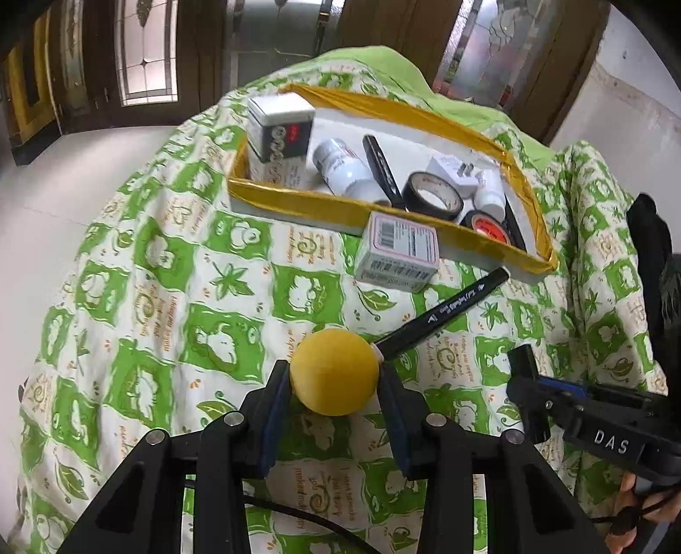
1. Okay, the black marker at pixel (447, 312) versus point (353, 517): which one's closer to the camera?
point (353, 517)
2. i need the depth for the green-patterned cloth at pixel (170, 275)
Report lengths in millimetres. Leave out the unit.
136
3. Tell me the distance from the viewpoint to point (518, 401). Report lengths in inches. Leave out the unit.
5.6
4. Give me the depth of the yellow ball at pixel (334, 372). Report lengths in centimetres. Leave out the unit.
10.4
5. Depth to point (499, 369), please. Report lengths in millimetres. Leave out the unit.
163
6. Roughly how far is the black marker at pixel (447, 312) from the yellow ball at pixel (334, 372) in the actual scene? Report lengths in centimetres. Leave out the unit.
10.0
